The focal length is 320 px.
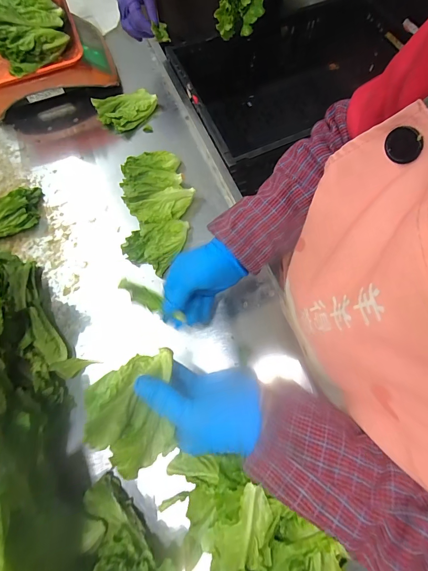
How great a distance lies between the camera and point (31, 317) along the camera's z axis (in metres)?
0.528

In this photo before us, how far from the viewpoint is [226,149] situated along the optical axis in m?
0.605

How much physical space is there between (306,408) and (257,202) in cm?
22.5

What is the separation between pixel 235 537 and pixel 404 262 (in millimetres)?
416

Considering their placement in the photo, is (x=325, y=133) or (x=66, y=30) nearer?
(x=325, y=133)

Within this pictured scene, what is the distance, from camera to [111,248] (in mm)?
612

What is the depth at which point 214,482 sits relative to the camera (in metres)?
0.489

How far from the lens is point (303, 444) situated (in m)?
0.307

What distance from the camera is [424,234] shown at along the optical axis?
169mm

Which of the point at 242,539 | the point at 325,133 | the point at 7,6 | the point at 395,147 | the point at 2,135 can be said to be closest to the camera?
the point at 395,147

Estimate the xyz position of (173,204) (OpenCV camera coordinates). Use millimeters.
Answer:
(-73, -159, 575)

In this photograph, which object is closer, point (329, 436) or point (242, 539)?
point (329, 436)

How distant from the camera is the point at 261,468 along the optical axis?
0.316m

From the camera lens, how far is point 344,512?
0.294 meters

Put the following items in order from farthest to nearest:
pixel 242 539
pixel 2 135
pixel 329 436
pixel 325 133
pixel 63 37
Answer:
pixel 2 135 → pixel 63 37 → pixel 242 539 → pixel 325 133 → pixel 329 436

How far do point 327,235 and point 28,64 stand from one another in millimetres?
670

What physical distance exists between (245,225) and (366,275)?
19.0cm

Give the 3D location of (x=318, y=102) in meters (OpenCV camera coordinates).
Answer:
(0.336, -0.588, 0.896)

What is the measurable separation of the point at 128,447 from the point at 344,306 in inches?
9.12

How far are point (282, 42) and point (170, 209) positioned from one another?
684 mm

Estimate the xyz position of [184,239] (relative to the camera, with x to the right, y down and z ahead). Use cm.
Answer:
(-5.2, -9.4, 58.0)

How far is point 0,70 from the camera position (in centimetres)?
60.8

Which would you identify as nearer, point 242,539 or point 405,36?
point 242,539
